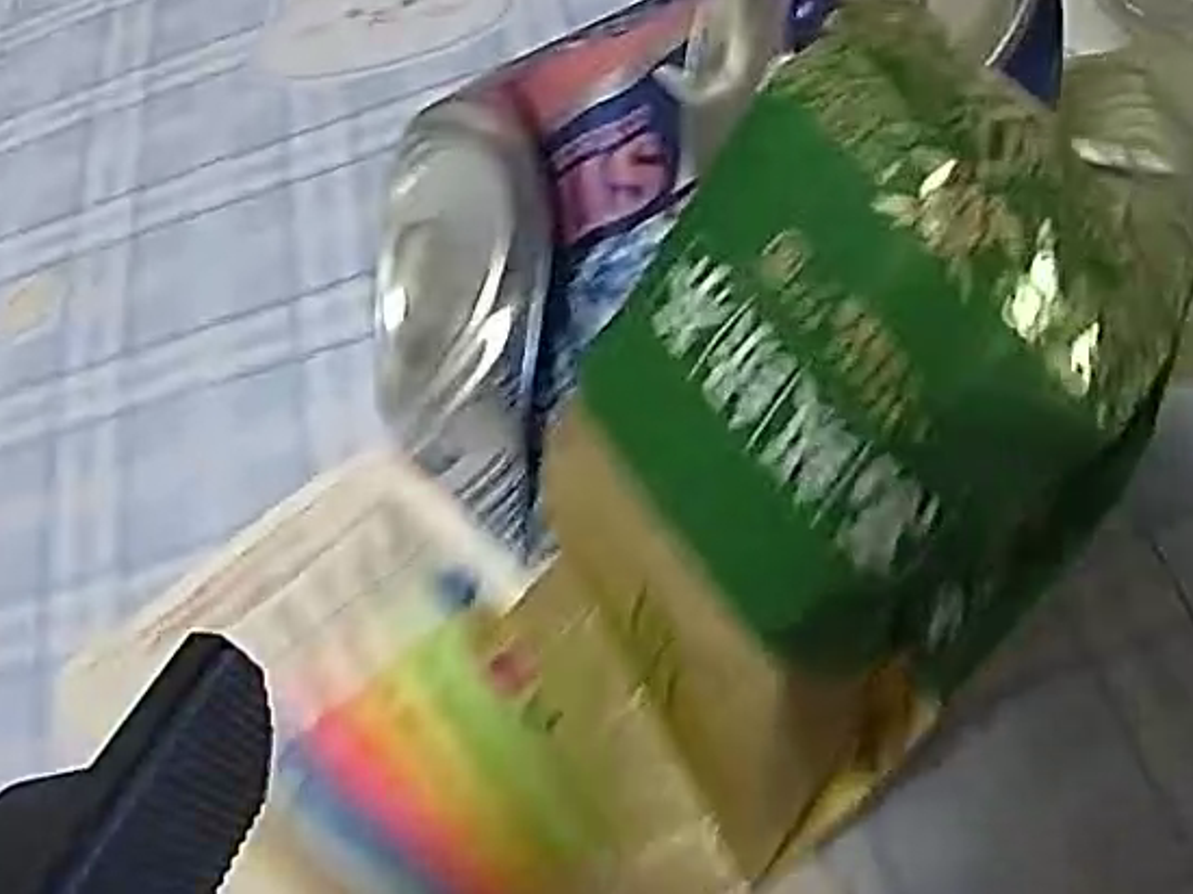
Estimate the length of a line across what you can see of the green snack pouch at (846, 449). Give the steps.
Physical size ≈ 5.4 cm
Edge pixels: (638, 282), (1034, 600)
Size in pixels = √((1034 − 638)² + (600 − 282)²) = 508 px
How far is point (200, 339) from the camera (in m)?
0.237
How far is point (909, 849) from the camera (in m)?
0.157
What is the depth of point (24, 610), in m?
0.198
